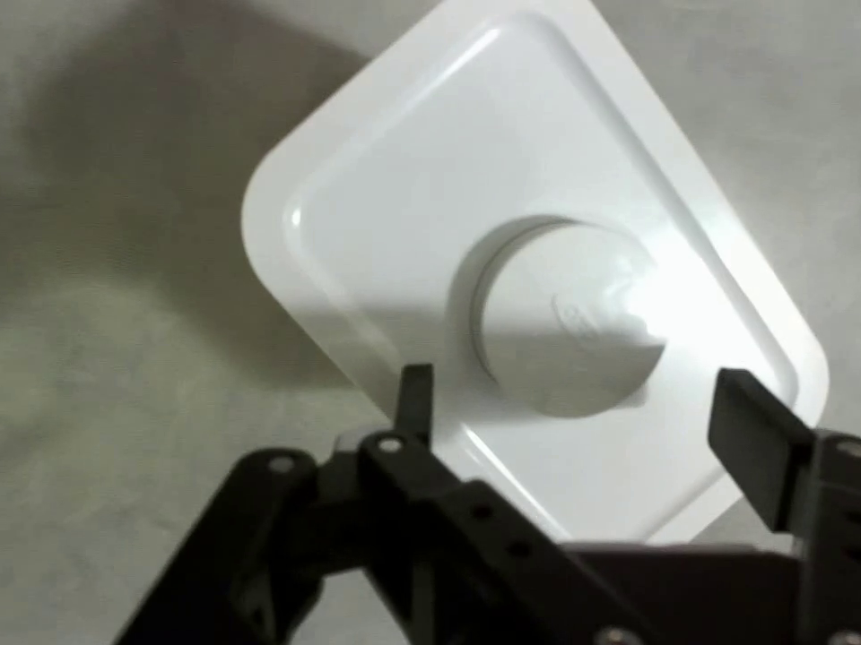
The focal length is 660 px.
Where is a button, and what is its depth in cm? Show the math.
Location: (570, 314)
Opposite edges: (550, 229), (584, 415)
Span in pixels = √((584 − 550)² + (415 − 229)²) = 189 px
Actual span ≈ 4.8 cm
Depth = focal length × actual span / span in pixels = 660 × 4.8 / 189 = 16.8 cm
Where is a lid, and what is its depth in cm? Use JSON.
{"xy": [387, 197], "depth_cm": 16.1}
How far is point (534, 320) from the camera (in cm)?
16.2
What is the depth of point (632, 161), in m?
0.168
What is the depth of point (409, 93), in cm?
15.5
